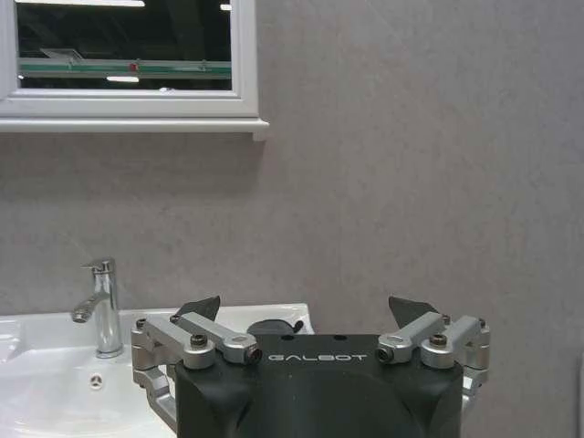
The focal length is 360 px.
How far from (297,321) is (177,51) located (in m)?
0.592

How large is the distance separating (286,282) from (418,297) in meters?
0.315

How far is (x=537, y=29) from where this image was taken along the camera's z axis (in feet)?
2.786

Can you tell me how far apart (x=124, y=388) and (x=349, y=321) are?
0.481m

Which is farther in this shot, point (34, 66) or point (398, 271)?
point (398, 271)

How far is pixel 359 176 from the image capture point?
814 millimetres

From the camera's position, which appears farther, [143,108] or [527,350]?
[527,350]

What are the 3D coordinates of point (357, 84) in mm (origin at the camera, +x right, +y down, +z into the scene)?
(157, -312, 808)

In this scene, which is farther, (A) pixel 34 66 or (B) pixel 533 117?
(B) pixel 533 117

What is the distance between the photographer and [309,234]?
0.806 metres

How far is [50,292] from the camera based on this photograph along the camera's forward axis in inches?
29.54

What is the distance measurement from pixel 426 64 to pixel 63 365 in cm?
98.9

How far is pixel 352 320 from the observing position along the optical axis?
0.825 meters

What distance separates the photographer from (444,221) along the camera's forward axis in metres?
0.837

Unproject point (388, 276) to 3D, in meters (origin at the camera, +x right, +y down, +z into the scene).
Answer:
(0.233, 0.127, 0.829)

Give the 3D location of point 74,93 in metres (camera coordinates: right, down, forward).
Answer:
(-0.389, -0.233, 0.643)

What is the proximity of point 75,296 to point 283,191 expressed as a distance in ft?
1.643

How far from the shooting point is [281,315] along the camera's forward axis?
2.509 ft

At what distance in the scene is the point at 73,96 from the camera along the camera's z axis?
0.640 meters

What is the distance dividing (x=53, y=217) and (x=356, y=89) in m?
0.716

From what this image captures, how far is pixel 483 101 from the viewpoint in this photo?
2.754ft
